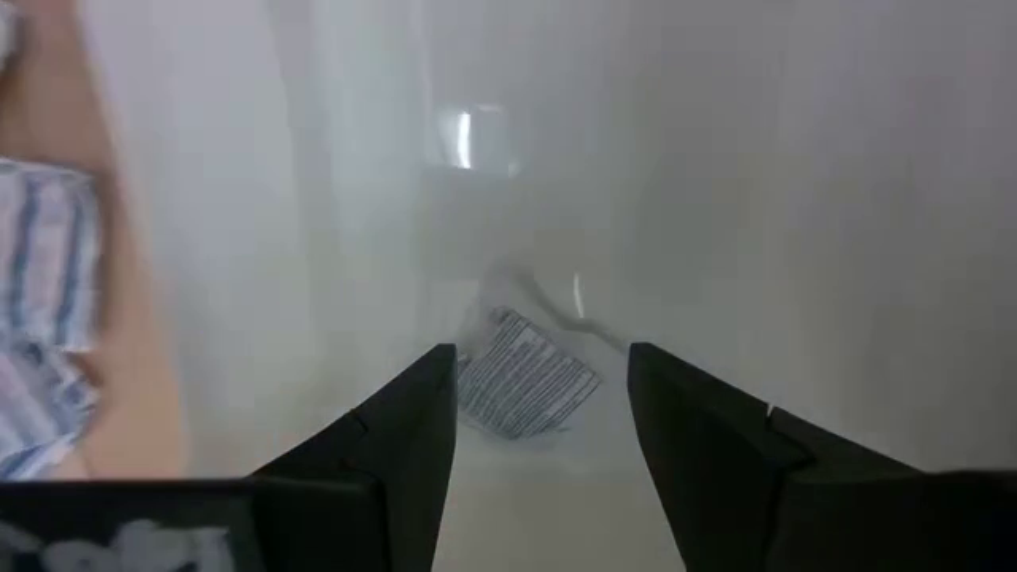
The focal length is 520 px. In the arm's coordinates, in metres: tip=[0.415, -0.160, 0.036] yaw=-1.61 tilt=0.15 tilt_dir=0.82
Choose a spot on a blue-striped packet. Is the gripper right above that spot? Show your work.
Blue-striped packet: at (48, 196)
Going straight down, the gripper lands at: (559, 313)
Offset right in the picture ~ -0.148 m
Offset up in the picture ~ 0.033 m
Picture right, in the arm's axes = (cos(yaw), sin(yaw)) = (cos(-1.61), sin(-1.61)) = (-0.039, -0.999)
Picture up, in the arm's axes = (-sin(yaw), cos(yaw)) = (0.999, -0.039)
Move = offset right * picture right + offset up * picture up = -0.148 * (-0.039, -0.999) + 0.033 * (0.999, -0.039) = (0.039, 0.147) m
Goal = tip + move = (0.415, -0.160) + (0.039, 0.147) = (0.454, -0.013) m
Length of the move = sqrt(0.039**2 + 0.147**2) = 0.152 m
Lined up (within 0.02 m)? 0.152 >= 0.02, so no
